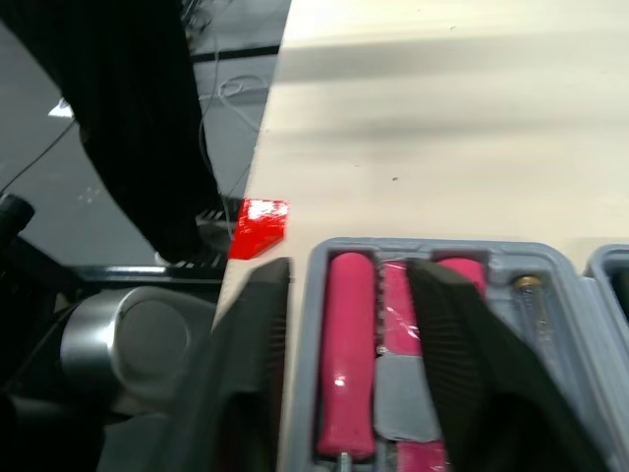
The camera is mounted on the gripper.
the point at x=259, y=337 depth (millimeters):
66
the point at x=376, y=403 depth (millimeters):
139
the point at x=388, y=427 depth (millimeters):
134
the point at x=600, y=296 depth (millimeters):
159
